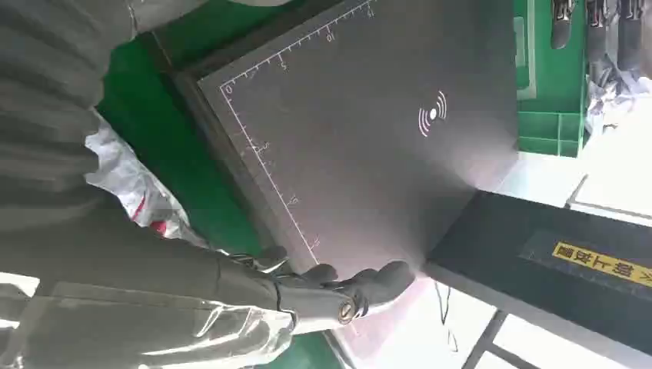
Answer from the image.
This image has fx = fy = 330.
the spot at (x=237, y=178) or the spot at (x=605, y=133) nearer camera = spot at (x=237, y=178)
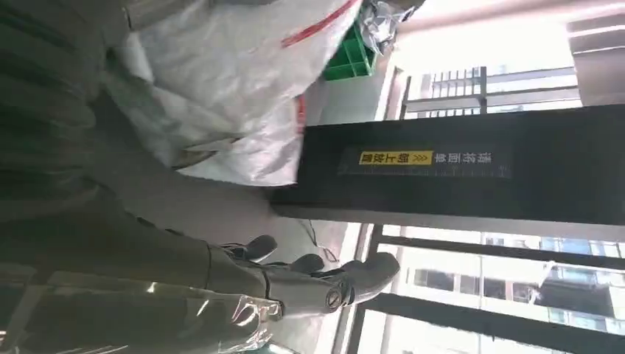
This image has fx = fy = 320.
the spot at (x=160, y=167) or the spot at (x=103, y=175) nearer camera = spot at (x=103, y=175)
